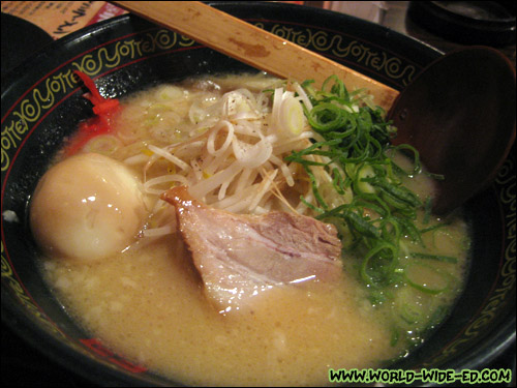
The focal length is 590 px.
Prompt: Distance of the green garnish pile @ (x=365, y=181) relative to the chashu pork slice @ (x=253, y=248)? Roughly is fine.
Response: 6 cm

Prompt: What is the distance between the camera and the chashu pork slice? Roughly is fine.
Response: 22 cm

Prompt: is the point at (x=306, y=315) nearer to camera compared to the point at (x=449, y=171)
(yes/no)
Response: yes

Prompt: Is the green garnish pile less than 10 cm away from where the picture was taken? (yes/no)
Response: no

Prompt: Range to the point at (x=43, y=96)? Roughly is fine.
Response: 26 cm

